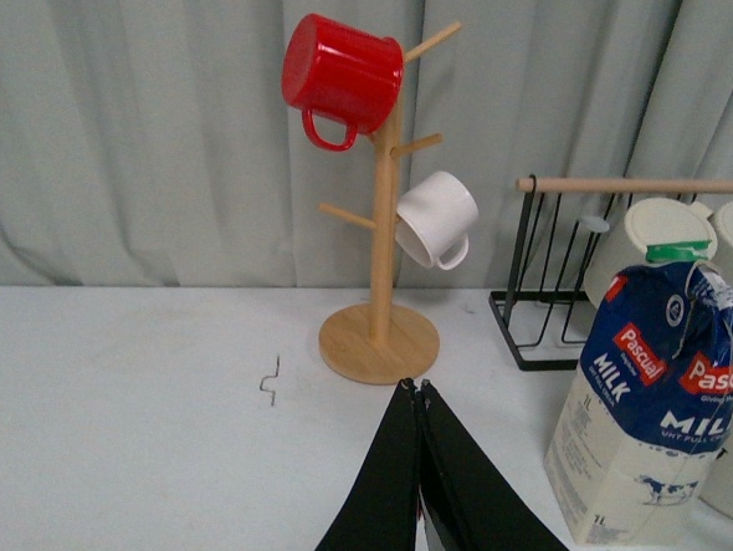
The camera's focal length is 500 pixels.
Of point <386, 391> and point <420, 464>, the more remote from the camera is point <386, 391>.
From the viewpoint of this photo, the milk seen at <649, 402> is 27 cm away.
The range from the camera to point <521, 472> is 40 cm.
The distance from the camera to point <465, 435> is 8 cm.
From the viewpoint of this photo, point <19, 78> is 45 cm away.
